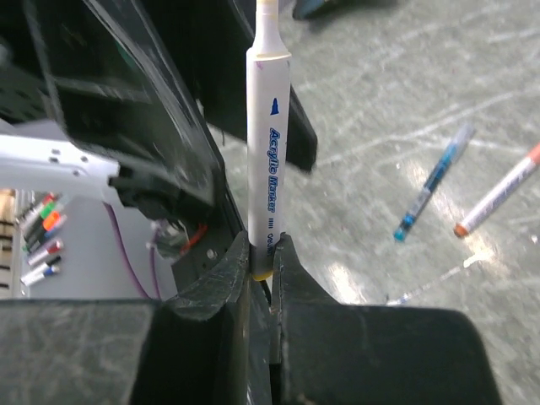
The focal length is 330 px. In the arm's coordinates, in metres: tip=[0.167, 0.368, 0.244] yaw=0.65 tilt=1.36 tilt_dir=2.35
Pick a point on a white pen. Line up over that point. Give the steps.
White pen: pixel (268, 143)
Where the gripper would land: (264, 241)
Offset right in the image ≈ 0.033 m
Offset up in the image ≈ 0.012 m
Image right, in the arm's axes = (cos(yaw), sin(yaw)) = (cos(0.65), sin(0.65)) = (0.796, 0.605)
Image up, in the arm's axes = (-sin(yaw), cos(yaw)) = (-0.605, 0.796)
Move = offset right * image right + offset up * image up = 0.033 * (0.796, 0.605) + 0.012 * (-0.605, 0.796) = (0.019, 0.030) m
Target = tip + move = (0.167, 0.368) + (0.019, 0.030) = (0.186, 0.398) m
Distance to move = sqrt(0.019^2 + 0.030^2) = 0.036 m
Lined up before moving (within 0.02 m)? 0.036 >= 0.02, so no
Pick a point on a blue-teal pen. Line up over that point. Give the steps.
Blue-teal pen: pixel (434, 181)
Where the gripper would land: (264, 241)
Offset right in the image ≈ 0.062 m
Offset up in the image ≈ 0.118 m
Image right, in the arm's axes = (cos(yaw), sin(yaw)) = (cos(0.65), sin(0.65)) = (0.796, 0.605)
Image up, in the arm's axes = (-sin(yaw), cos(yaw)) = (-0.605, 0.796)
Move = offset right * image right + offset up * image up = 0.062 * (0.796, 0.605) + 0.118 * (-0.605, 0.796) = (-0.022, 0.131) m
Target = tip + move = (0.167, 0.368) + (-0.022, 0.131) = (0.145, 0.499) m
Distance to move = sqrt((-0.022)^2 + 0.131^2) = 0.133 m
Lined up before moving (within 0.02 m)? 0.133 >= 0.02, so no
